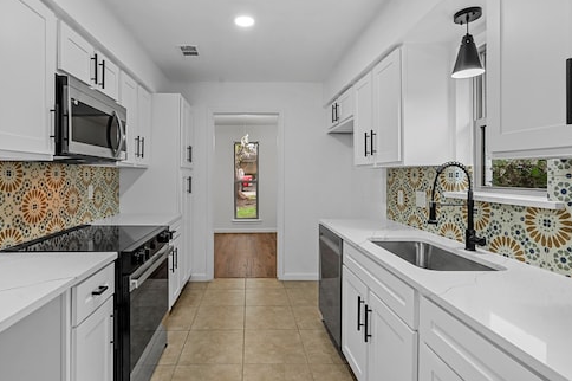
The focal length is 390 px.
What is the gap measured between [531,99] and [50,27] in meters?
2.10

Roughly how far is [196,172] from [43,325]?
10.8ft

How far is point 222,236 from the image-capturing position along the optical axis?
27.0ft

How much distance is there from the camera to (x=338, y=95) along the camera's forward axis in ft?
13.4

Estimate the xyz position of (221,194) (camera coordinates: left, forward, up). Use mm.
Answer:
(1475, 8683, -91)

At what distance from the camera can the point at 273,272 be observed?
5278 mm

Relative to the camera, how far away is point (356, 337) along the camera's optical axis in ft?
7.91

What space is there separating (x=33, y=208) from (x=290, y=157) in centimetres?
307

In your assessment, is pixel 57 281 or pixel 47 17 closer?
pixel 57 281

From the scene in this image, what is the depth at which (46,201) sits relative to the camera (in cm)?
237

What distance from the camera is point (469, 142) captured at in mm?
2514

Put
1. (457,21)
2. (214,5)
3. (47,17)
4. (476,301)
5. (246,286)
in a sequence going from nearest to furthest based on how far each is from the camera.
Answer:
1. (476,301)
2. (47,17)
3. (457,21)
4. (214,5)
5. (246,286)

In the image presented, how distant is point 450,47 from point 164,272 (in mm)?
2479

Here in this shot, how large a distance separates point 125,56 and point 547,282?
9.82ft

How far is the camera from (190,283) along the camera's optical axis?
15.0 feet

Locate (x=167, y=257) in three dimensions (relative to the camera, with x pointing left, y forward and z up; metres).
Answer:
(0.89, 2.85, -0.50)

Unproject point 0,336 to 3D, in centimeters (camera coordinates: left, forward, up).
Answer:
(107, 138, -55)

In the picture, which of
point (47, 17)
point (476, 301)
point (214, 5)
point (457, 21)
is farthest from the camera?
point (214, 5)

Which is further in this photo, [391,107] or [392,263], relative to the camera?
[391,107]

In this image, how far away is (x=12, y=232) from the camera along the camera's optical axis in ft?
6.56

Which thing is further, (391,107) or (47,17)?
(391,107)

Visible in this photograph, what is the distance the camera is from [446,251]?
2.26m

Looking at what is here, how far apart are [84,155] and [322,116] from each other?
3.29m
